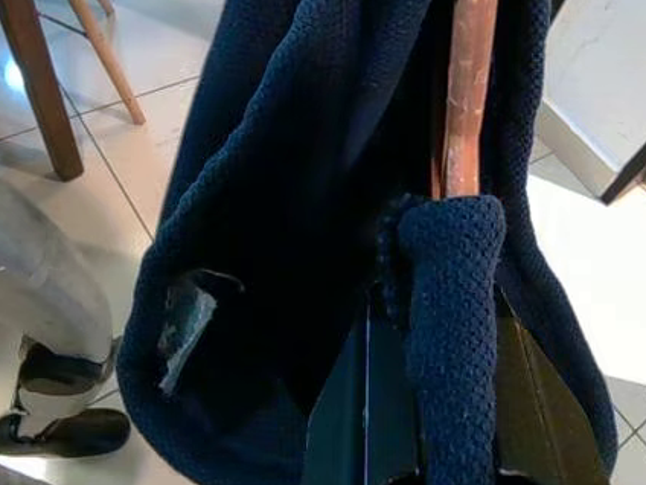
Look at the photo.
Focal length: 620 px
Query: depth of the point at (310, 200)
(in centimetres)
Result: 10.5 cm
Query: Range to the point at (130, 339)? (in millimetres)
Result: 119 mm
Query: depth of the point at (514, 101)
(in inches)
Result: 3.8 in
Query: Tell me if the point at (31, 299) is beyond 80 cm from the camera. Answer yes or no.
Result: no
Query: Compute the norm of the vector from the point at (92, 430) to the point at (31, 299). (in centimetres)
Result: 40.6 cm
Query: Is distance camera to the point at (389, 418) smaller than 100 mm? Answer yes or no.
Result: yes
